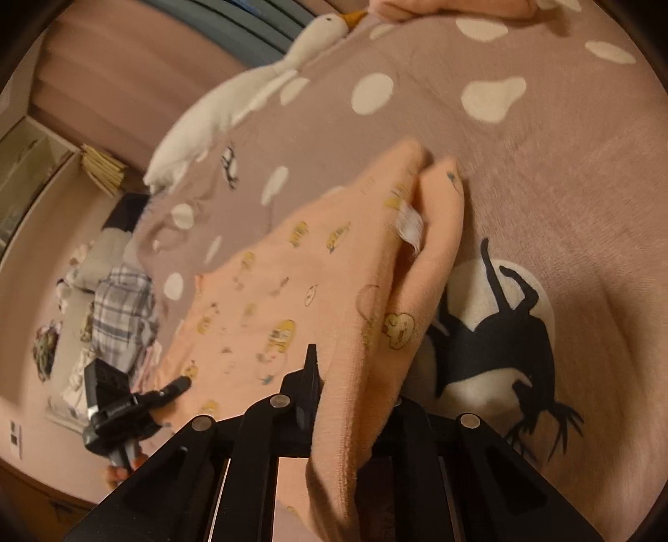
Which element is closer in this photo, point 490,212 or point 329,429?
point 329,429

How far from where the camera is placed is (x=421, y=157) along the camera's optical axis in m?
0.149

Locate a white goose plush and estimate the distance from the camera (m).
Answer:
[250,92], 0.515 m

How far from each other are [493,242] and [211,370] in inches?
10.58

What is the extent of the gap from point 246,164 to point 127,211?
1.240 metres

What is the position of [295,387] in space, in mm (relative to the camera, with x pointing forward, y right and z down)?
(90, -14, 38)

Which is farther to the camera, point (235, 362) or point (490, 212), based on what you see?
point (235, 362)

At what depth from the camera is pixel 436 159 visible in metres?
0.158

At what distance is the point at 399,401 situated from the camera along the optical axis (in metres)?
0.082

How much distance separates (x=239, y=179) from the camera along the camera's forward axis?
44.6cm

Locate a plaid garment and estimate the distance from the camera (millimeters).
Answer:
(120, 309), 760 millimeters

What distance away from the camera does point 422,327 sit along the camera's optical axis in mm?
97

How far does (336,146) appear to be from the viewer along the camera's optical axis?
0.913 ft

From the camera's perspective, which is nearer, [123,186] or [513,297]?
[513,297]

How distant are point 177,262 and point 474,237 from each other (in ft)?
2.128

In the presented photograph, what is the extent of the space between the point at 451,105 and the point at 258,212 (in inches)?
11.83

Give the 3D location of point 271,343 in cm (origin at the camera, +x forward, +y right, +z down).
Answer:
(18.5, -4.6, 4.3)

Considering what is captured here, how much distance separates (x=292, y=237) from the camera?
23.5 cm

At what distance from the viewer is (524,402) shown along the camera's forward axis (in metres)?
0.071
